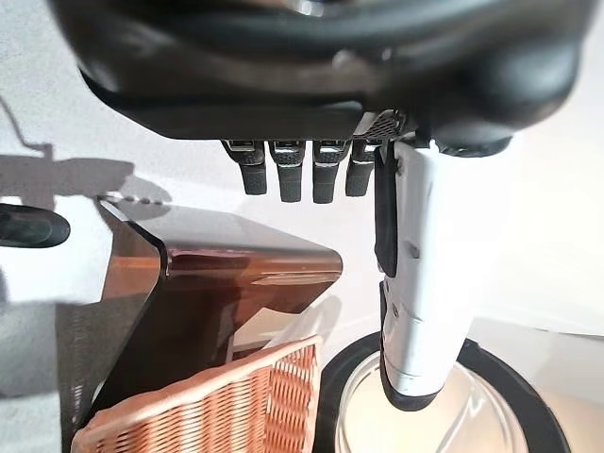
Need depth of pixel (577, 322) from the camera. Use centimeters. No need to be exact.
143 centimeters

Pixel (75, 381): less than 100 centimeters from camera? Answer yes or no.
Yes

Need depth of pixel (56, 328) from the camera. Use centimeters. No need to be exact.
53 centimeters

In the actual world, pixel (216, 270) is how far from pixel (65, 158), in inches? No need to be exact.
17 inches

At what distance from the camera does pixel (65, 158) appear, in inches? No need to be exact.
21 inches

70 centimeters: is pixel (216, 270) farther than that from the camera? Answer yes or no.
No

